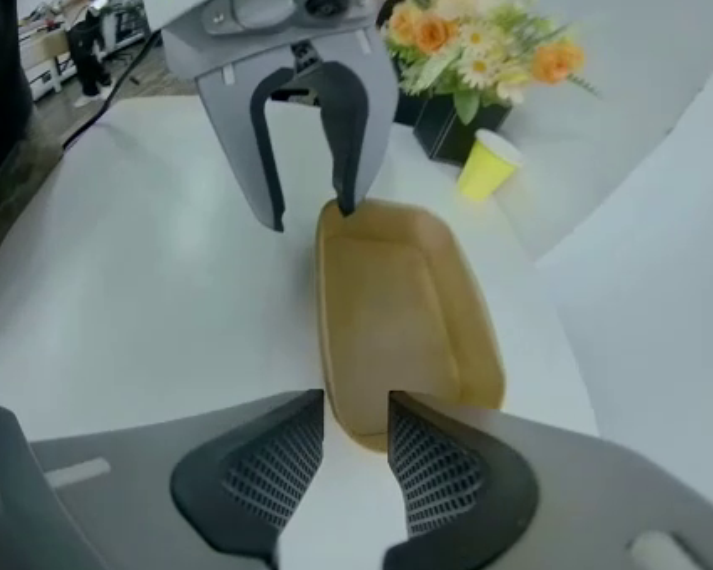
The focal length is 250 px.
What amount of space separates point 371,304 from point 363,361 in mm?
48

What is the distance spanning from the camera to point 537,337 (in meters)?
0.246

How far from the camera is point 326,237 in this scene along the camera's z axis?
227 mm

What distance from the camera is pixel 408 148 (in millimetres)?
352

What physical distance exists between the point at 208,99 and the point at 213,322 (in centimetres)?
14.1

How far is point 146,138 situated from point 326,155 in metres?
0.231

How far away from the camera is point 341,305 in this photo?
0.203m

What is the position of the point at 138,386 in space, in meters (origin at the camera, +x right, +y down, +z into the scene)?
(-0.140, 0.068, 0.129)

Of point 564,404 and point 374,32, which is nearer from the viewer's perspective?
point 374,32

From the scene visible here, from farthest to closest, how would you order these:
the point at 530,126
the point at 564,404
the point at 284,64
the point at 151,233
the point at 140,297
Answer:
the point at 530,126 → the point at 564,404 → the point at 151,233 → the point at 140,297 → the point at 284,64

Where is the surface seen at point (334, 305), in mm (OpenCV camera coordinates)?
(-17, 17, 202)

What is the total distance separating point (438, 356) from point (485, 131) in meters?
0.312

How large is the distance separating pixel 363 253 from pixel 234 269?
11.4 centimetres

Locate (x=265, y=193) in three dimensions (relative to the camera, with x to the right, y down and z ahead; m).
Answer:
(-0.047, -0.047, 0.121)

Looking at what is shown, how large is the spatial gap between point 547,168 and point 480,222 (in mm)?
121

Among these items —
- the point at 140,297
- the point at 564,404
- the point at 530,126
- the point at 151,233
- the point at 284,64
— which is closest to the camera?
the point at 284,64

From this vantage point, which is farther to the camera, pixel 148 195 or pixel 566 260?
pixel 566 260

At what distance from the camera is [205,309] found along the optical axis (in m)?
0.169

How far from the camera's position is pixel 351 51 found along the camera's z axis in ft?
0.328

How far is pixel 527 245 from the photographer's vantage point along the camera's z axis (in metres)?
0.313

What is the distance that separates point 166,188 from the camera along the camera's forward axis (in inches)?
8.05

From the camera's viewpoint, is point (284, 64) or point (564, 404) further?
point (564, 404)

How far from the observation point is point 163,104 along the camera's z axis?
0.261 metres
